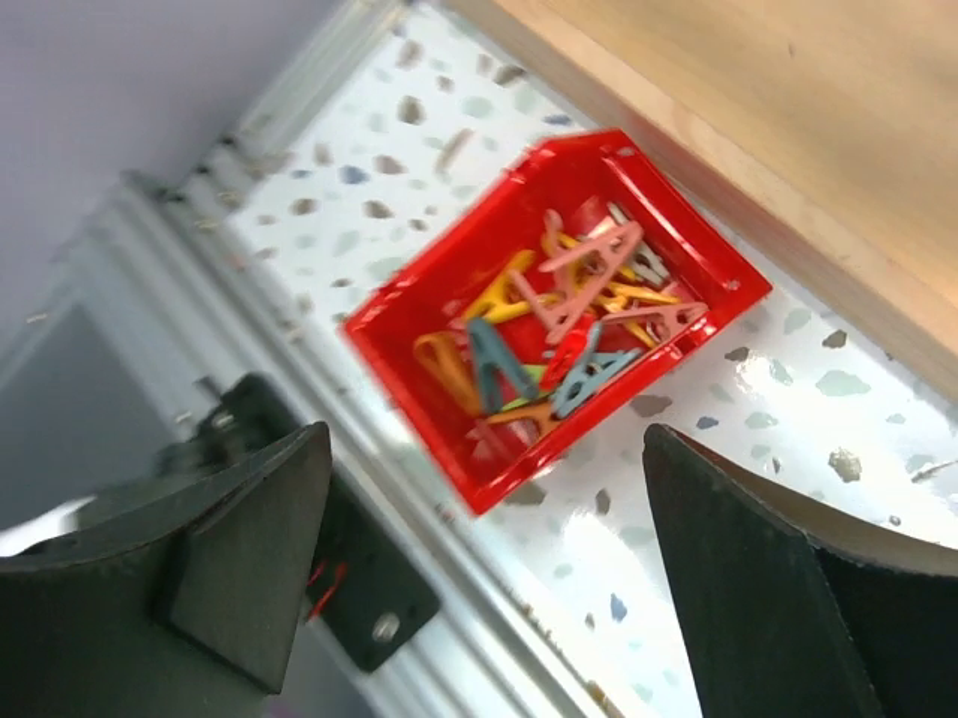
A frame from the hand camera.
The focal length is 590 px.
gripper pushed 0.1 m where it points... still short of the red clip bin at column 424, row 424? no
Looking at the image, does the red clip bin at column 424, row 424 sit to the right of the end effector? no
